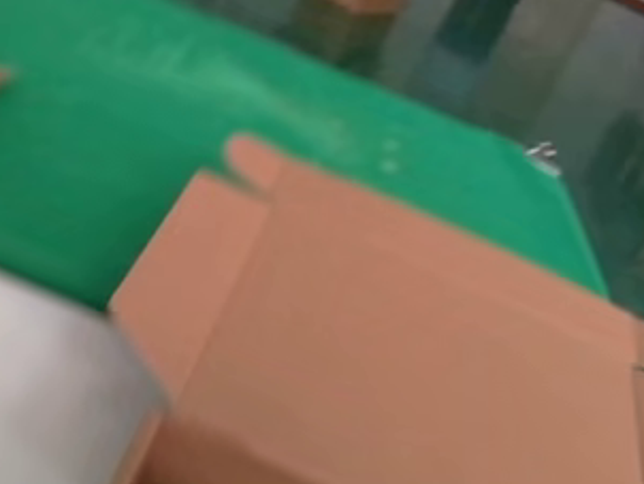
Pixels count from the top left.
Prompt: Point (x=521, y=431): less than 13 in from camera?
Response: No.

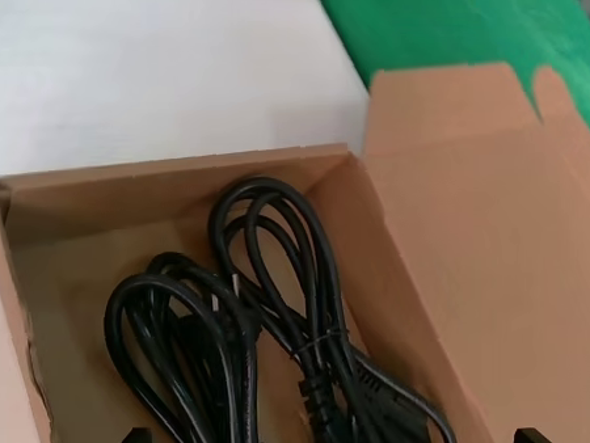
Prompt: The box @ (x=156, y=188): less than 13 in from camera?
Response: Yes.

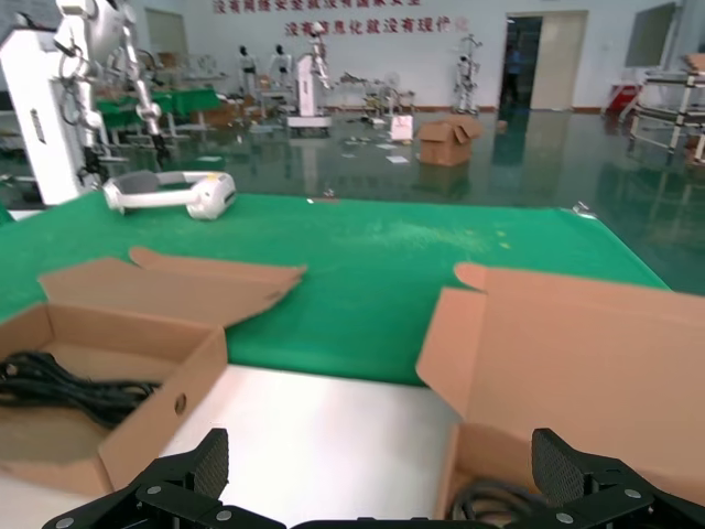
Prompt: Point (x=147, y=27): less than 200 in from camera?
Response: No.

